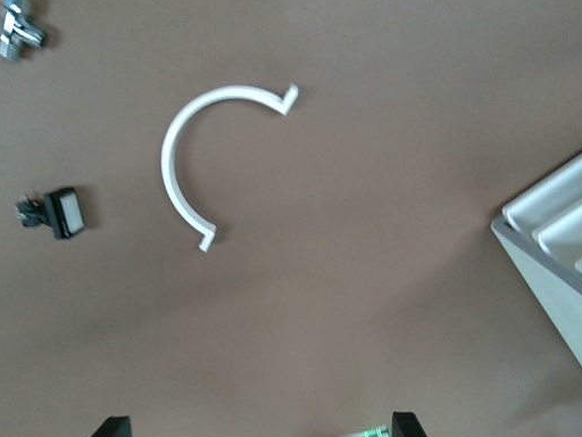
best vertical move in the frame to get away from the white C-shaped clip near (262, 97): down
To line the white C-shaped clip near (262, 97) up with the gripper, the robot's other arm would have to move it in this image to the right.
